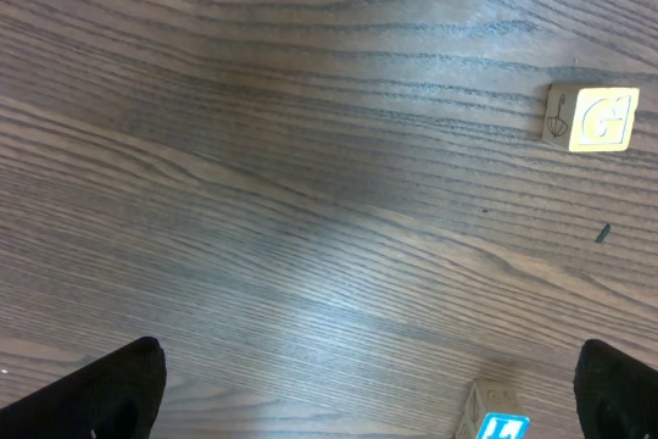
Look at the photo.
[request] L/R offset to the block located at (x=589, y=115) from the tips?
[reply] From here, 0.108m to the right.
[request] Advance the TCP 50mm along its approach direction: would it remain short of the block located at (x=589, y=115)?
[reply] yes
